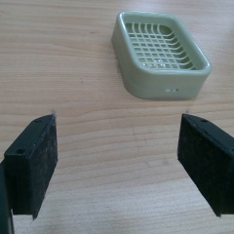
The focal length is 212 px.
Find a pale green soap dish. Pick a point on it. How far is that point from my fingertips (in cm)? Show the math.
Where the fingertips would meet: at (114, 130), depth: about 11.4 cm
Pale green soap dish: at (160, 52), depth: about 24.6 cm
Ahead = object depth - fingertip depth = 24.6 - 11.4 = 13.2 cm
Right of the fingertips: about 6.5 cm
Down from the fingertips: about -8.2 cm
Distance = sqrt(ahead^2 + right^2 + down^2) = sqrt(13.2^2 + 6.5^2 + (-8.2)^2) = 16.8 cm
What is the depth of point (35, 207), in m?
0.072
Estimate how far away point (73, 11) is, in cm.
31.7
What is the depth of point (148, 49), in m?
0.248
